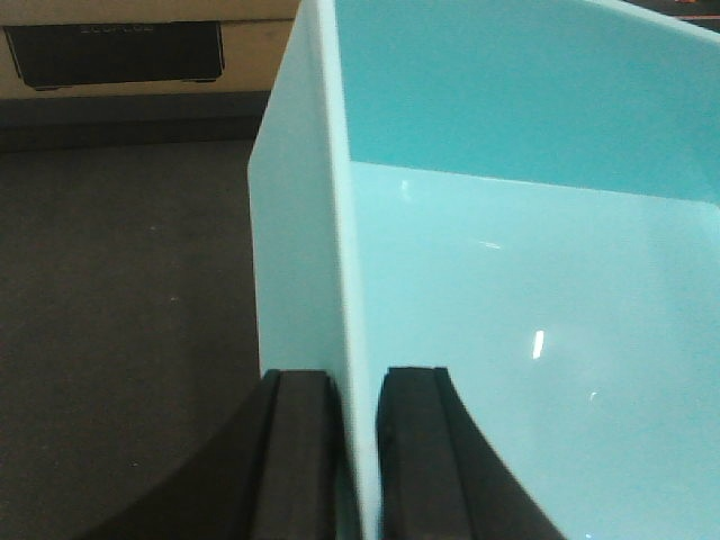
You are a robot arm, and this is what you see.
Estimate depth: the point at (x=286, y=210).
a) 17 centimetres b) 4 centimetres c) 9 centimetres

a)

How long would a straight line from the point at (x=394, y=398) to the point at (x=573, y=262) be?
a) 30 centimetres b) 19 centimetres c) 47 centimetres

b)

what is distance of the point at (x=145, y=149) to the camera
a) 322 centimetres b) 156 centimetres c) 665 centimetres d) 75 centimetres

d)

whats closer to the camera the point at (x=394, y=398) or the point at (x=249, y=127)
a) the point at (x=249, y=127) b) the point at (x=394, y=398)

b)

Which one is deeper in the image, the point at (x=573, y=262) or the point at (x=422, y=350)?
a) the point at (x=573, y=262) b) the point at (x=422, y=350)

a)

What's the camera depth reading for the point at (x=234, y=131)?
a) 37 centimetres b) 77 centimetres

b)

